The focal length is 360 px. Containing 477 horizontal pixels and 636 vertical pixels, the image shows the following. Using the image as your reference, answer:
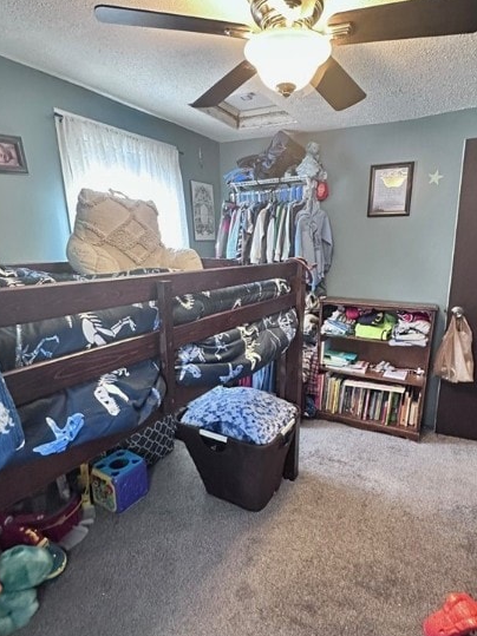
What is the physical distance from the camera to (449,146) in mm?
2474

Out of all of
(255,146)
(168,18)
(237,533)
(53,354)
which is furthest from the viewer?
(255,146)

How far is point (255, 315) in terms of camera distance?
168 centimetres

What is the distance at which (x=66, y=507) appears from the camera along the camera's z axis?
1.75 metres

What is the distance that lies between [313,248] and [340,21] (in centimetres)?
176

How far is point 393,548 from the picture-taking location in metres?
1.64

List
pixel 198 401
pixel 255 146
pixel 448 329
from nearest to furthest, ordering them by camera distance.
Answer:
1. pixel 198 401
2. pixel 448 329
3. pixel 255 146

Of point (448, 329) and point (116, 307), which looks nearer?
point (116, 307)

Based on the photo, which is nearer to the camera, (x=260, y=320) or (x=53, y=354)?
(x=53, y=354)

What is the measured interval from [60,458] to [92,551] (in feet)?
3.16

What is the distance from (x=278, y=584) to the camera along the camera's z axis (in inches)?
57.8

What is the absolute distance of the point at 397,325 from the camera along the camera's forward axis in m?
2.70

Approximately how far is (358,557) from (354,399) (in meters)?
1.36

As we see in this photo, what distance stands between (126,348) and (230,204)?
7.57 feet

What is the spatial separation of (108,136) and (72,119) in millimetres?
233

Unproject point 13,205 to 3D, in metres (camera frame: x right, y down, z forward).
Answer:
(-1.21, -0.60, 2.00)

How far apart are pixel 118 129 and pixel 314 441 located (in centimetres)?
256

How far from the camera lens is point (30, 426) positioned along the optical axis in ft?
2.98

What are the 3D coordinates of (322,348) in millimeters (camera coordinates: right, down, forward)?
(712, 266, 2928)

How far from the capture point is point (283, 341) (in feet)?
6.29

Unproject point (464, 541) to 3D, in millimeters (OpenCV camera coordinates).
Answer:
(1118, 1104, 1661)

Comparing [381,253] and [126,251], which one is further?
[381,253]

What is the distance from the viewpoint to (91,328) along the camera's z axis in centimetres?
101
